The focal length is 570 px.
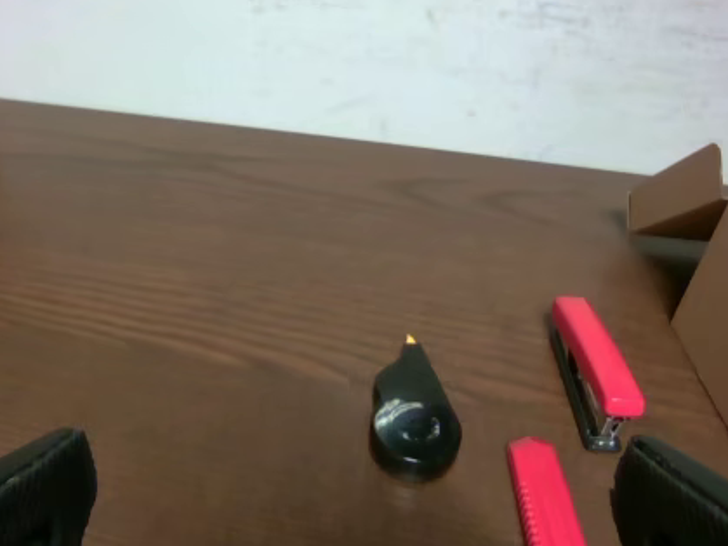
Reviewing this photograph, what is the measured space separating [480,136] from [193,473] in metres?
0.454

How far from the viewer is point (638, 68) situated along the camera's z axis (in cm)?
53.7

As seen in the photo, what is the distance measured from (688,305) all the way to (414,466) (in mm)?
225

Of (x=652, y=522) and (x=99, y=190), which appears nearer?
(x=652, y=522)

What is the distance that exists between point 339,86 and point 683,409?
43.1 cm

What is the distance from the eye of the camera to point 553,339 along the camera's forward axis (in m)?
0.369

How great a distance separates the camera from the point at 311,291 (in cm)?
39.7

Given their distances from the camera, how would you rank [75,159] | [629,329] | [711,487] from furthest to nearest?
[75,159] > [629,329] > [711,487]

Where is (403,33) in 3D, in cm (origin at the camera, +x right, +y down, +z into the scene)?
(3.9, -23.4, 54.8)

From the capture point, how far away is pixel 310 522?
258 mm

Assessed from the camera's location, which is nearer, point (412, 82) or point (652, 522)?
point (652, 522)

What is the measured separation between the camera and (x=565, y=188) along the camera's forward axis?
557mm

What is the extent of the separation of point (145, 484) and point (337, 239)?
0.242 m

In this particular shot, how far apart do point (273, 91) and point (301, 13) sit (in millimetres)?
87

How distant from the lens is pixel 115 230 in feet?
1.446

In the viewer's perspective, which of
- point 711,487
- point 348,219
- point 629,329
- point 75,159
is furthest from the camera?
point 75,159

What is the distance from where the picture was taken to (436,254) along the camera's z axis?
445 mm

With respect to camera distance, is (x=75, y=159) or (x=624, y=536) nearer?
(x=624, y=536)

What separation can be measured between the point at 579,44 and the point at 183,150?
40.0cm

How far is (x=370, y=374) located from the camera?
1.100ft

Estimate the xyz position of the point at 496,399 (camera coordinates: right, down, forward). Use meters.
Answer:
(0.076, 0.072, 0.327)

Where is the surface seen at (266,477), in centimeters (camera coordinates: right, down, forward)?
(-4.7, 9.9, 27.5)

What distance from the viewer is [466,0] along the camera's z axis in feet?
1.718
